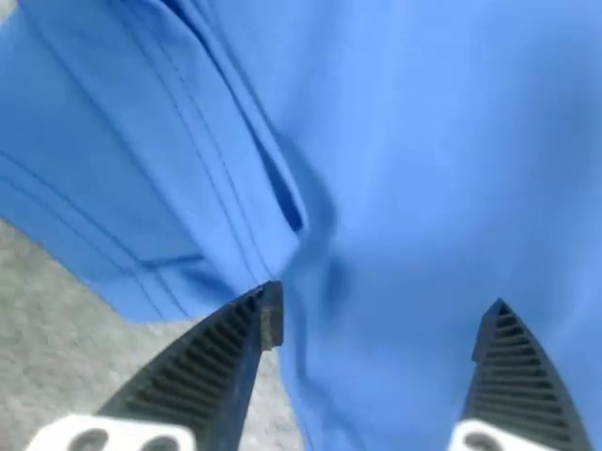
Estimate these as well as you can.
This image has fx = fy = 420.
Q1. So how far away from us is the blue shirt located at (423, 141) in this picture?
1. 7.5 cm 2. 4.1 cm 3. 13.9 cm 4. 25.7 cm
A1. 3. 13.9 cm

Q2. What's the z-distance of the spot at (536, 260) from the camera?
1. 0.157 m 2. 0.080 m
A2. 1. 0.157 m

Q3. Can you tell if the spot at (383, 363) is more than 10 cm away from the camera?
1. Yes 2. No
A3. 1. Yes

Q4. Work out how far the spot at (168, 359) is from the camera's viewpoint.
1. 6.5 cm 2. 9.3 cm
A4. 2. 9.3 cm

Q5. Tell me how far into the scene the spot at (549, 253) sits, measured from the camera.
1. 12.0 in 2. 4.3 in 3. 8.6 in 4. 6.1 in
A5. 4. 6.1 in

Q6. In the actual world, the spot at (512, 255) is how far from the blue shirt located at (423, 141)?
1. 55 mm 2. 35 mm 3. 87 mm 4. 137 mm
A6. 1. 55 mm

